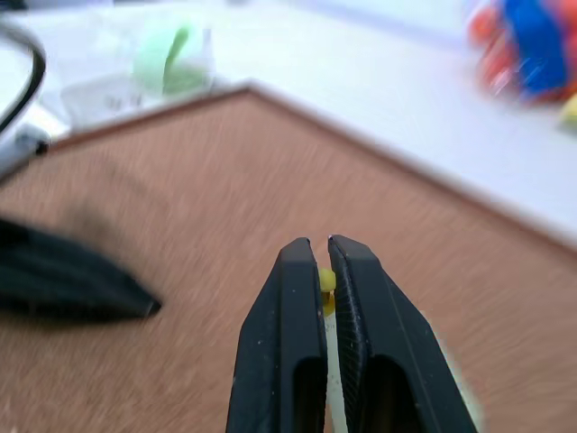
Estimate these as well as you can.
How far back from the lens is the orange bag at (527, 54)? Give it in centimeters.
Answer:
37.3 centimeters
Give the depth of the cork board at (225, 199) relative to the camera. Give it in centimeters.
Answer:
21.5 centimeters
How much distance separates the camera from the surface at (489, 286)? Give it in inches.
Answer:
7.0 inches
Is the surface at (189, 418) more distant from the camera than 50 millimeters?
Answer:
yep
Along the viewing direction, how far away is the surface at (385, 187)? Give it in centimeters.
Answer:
23.7 centimeters
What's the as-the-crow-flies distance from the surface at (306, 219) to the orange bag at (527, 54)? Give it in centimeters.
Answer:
34.2 centimeters
